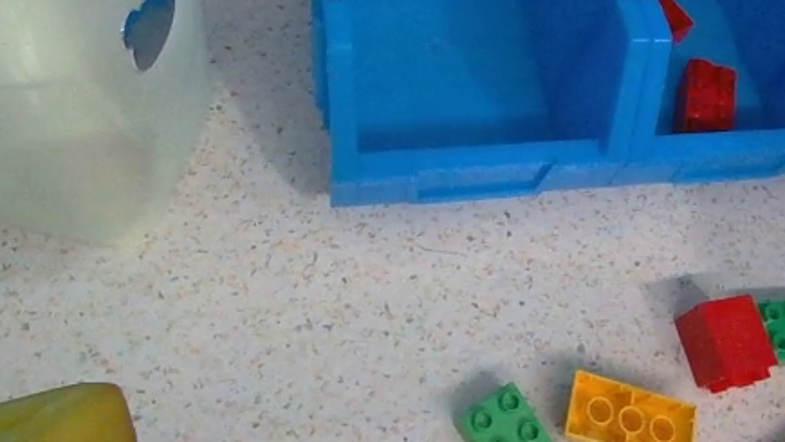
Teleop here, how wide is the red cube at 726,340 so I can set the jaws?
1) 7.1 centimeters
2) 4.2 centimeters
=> 2
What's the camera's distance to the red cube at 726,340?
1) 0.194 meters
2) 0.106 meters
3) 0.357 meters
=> 3
